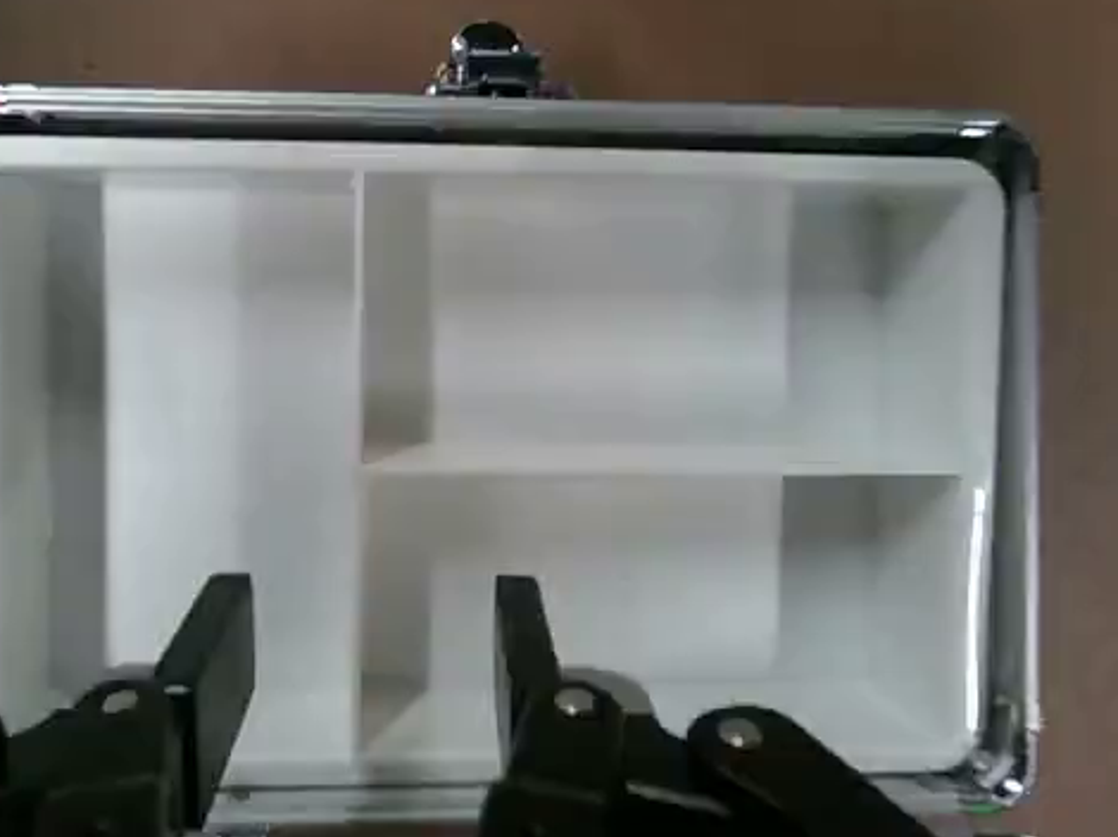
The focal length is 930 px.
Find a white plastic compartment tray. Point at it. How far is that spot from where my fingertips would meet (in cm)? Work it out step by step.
Where the fingertips would meet: pixel (376, 621), depth ~ 15.6 cm
White plastic compartment tray: pixel (683, 386), depth ~ 23.2 cm
Forward = object depth - fingertip depth = 23.2 - 15.6 = 7.6 cm
Right of the fingertips ~ 7.3 cm
Down from the fingertips ~ -3.5 cm
Straight-line distance = sqrt(forward**2 + right**2 + down**2) = sqrt(7.6**2 + 7.3**2 + (-3.5)**2) = 11.1 cm
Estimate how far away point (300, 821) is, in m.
0.194
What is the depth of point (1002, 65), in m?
0.333
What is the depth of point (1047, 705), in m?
0.331
